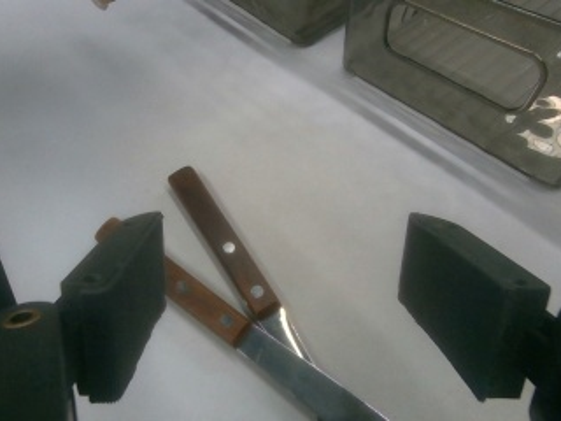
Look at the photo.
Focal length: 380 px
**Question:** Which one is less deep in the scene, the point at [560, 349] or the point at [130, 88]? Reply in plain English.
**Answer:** Looks like the point at [560, 349].

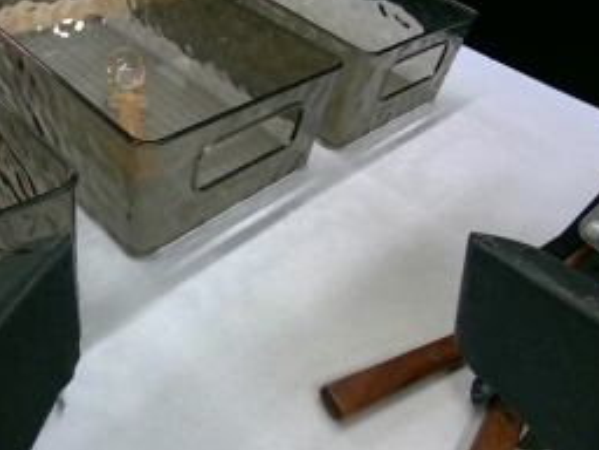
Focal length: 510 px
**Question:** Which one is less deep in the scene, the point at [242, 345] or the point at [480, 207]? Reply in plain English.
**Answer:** Looks like the point at [242, 345].

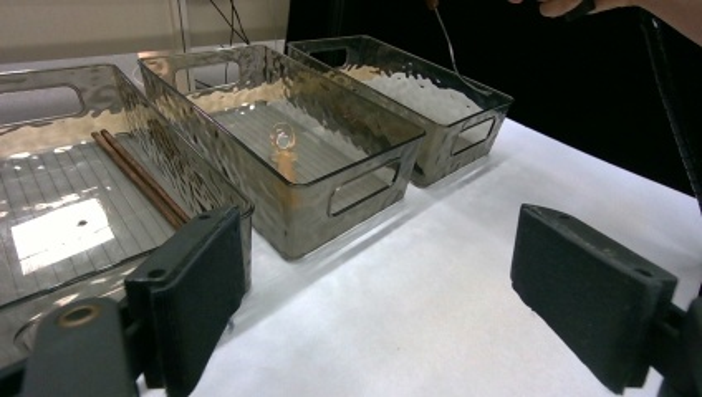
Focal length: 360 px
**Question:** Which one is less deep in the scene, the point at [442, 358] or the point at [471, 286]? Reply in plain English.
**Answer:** Looks like the point at [442, 358].

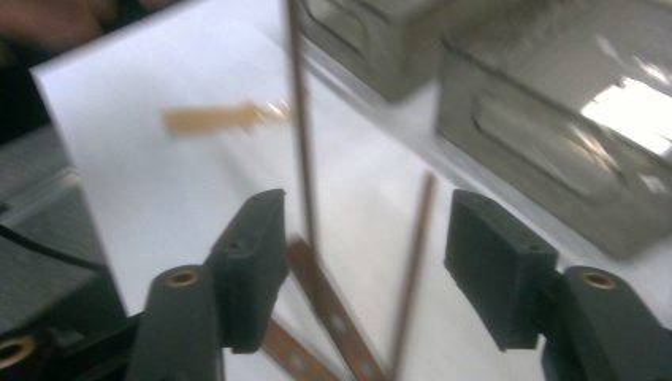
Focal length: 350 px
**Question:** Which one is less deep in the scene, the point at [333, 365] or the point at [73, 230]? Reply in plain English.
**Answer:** Looks like the point at [333, 365].

